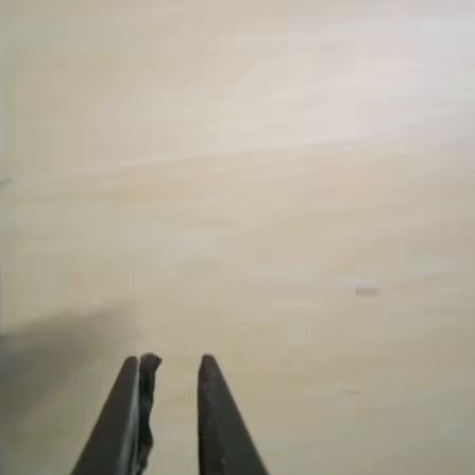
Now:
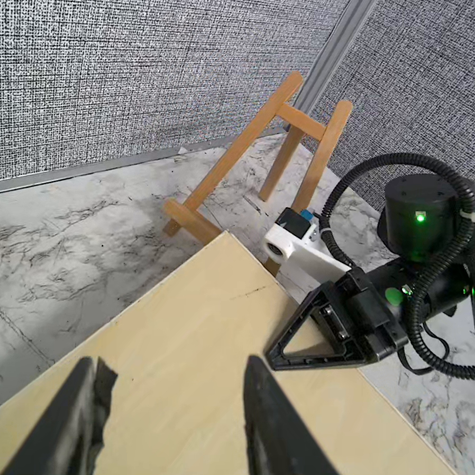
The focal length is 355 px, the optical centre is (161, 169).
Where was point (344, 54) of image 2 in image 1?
hidden
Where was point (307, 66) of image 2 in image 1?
hidden
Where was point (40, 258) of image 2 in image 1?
out of view
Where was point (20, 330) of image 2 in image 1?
out of view
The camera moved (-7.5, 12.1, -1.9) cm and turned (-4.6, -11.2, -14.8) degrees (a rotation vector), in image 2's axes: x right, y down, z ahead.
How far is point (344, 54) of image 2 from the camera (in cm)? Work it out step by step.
Match in image 1: hidden, so can't triangulate
Depth ≈ 78.6 cm
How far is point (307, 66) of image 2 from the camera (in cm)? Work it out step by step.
Match in image 1: hidden, so can't triangulate
Depth ≈ 82.1 cm
